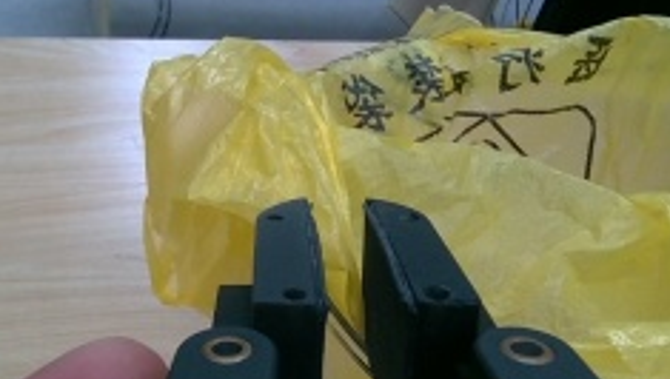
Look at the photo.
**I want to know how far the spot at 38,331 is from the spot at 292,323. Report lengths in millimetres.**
Approximately 230 millimetres.

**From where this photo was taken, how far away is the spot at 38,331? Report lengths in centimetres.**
About 26.4 centimetres from the camera.

